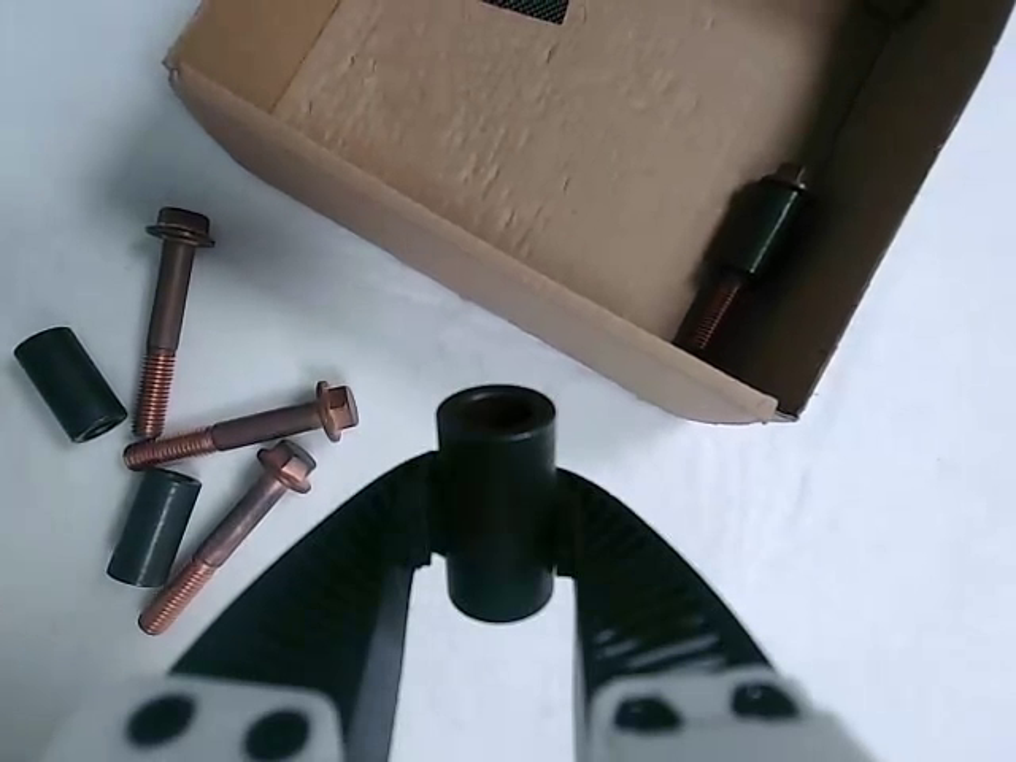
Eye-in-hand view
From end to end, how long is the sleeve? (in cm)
4.4cm
